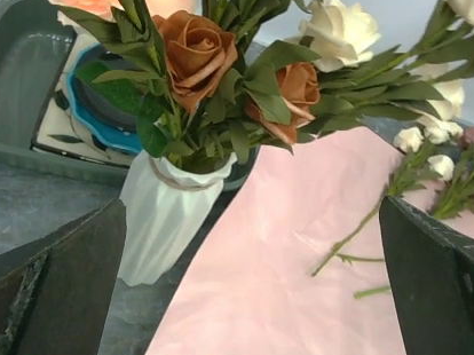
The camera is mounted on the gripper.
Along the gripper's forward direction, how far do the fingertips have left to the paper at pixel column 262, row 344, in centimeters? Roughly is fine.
8 centimeters

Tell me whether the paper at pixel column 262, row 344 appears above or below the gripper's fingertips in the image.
below

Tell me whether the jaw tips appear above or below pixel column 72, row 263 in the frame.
above

